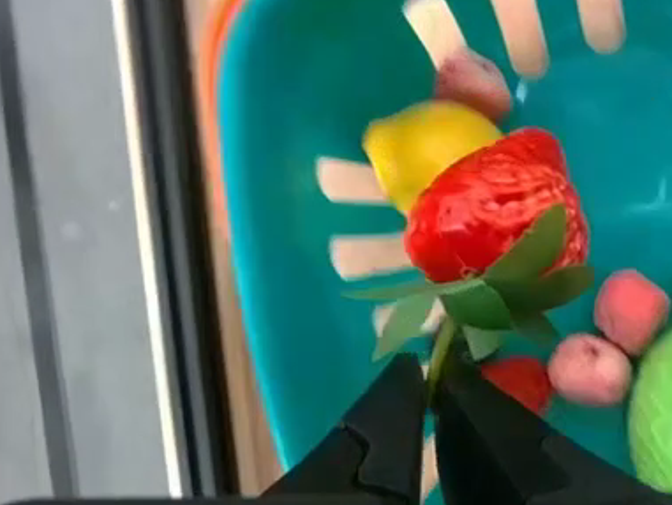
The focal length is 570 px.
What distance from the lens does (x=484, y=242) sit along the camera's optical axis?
0.09 m

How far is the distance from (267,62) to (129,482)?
1.51 m

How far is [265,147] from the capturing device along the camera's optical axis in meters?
0.16

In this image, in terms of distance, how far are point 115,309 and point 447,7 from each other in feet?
4.59

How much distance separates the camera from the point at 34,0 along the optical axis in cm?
152.6

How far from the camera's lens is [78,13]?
1467mm

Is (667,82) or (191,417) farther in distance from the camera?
(191,417)

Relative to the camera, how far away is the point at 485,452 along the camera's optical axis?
0.07 meters

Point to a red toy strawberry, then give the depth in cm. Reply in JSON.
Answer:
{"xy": [492, 214], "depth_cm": 9.3}

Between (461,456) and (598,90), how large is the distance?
17.1 cm

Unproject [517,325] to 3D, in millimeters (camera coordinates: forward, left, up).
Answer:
(95, -31, -12)

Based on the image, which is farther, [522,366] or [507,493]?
[522,366]

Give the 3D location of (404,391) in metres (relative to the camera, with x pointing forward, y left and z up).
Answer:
(0.085, -0.010, -0.021)

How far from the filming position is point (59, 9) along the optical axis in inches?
58.81

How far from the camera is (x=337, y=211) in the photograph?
187 millimetres

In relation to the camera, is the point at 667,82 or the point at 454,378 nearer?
the point at 454,378

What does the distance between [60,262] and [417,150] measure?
1514 millimetres

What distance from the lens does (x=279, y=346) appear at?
15.0 cm
